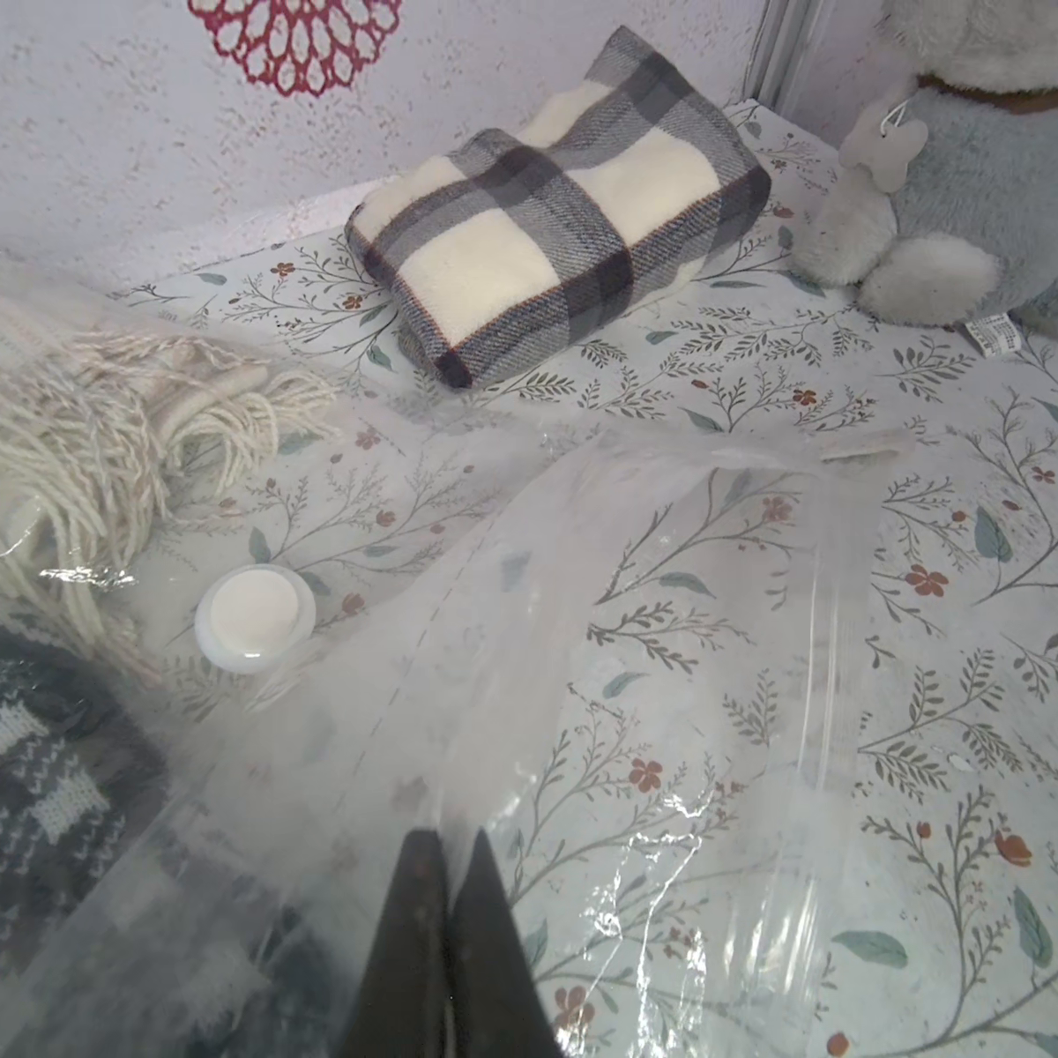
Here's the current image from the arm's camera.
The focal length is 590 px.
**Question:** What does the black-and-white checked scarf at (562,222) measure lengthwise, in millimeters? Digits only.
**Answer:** 261

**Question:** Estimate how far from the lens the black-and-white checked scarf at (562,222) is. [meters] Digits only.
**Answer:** 0.376

